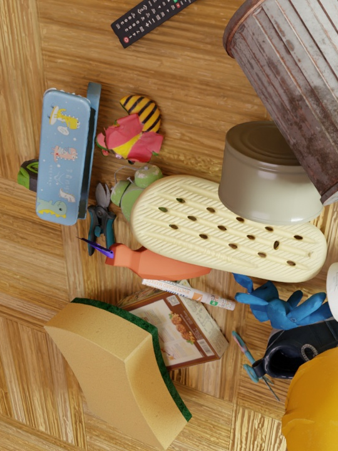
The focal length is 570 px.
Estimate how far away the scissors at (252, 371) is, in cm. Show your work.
Edges: (232, 331), (279, 401)
Real size across the line of sight ≈ 13.0 cm
Size in the image = √((279 − 232)² + (401 − 331)²) = 84 px
Depth = focal length × real size ÷ size in the image = 570 × 13.0 ÷ 84 = 88.2 cm
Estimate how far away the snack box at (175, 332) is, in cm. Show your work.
Edges: (146, 287), (206, 362)
Real size across the line of sight ≈ 15.7 cm
Size in the image = √((206 − 146)² + (362 − 287)²) = 96 px
Depth = focal length × real size ÷ size in the image = 570 × 15.7 ÷ 96 = 93.2 cm
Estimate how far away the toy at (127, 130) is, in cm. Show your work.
Edges: (131, 94), (131, 163)
Real size across the line of sight ≈ 9.2 cm
Size in the image = 163 − 94 = 69 px
Depth = focal length × real size ÷ size in the image = 570 × 9.2 ÷ 69 = 76.0 cm
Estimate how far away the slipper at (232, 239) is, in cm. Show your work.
Edges: (133, 206), (326, 254)
Real size across the line of sight ≈ 26.8 cm
Size in the image = √((326 − 133)² + (254 − 206)²) = 199 px
Depth = focal length × real size ÷ size in the image = 570 × 26.8 ÷ 199 = 76.8 cm
